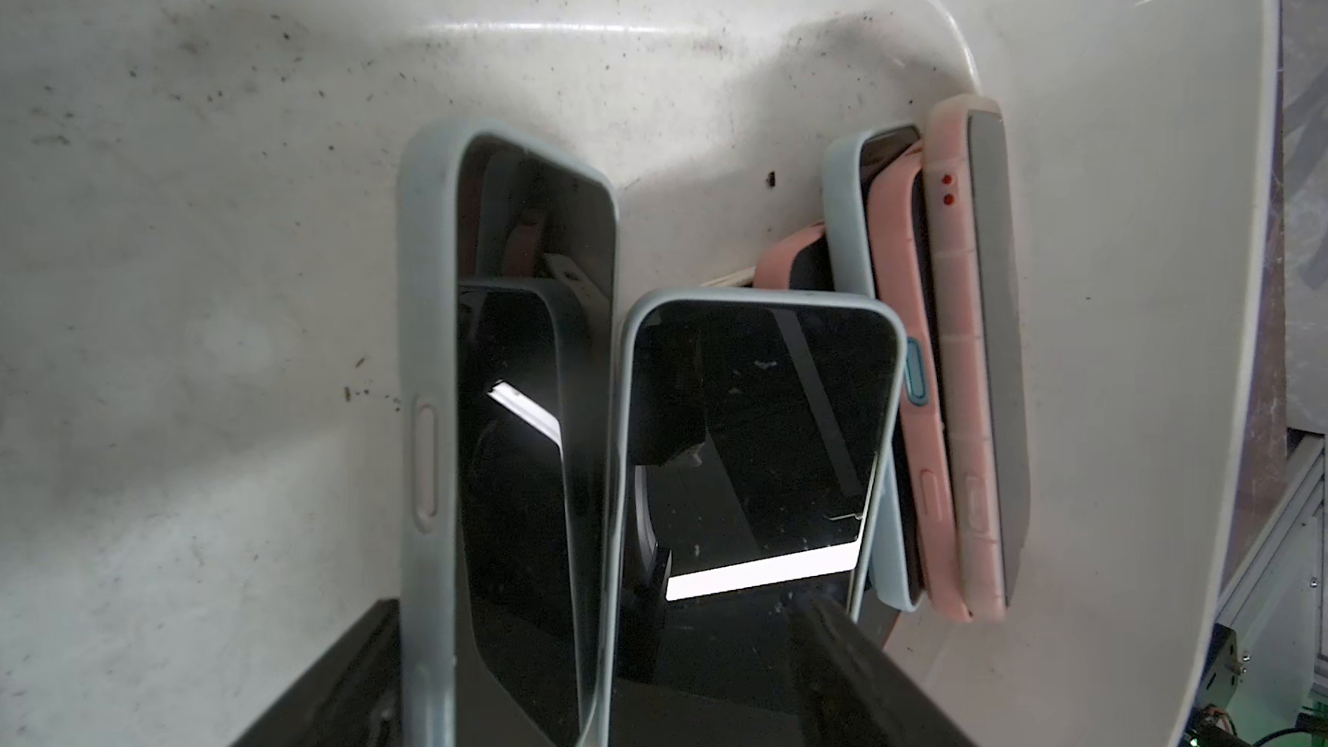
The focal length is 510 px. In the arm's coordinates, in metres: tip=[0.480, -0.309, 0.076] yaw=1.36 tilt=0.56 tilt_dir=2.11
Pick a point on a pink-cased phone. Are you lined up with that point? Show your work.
Pink-cased phone: at (893, 187)
Going straight down, the gripper lands at: (549, 548)
Error right in the picture: about 0.096 m
Error up in the picture: about 0.084 m
Picture right, in the arm's axes = (cos(yaw), sin(yaw)) = (cos(1.36), sin(1.36)) = (0.209, 0.978)
Picture up, in the arm's axes = (-sin(yaw), cos(yaw)) = (-0.978, 0.209)
Move = error right * picture right + error up * picture up = 0.096 * (0.209, 0.978) + 0.084 * (-0.978, 0.209) = (-0.062, 0.111) m
New position = tip + move = (0.480, -0.309) + (-0.062, 0.111) = (0.418, -0.198) m
Length of the move = sqrt((-0.062)^2 + 0.111^2) = 0.127 m
Lined up (within 0.02 m)? 0.127 >= 0.02, so no
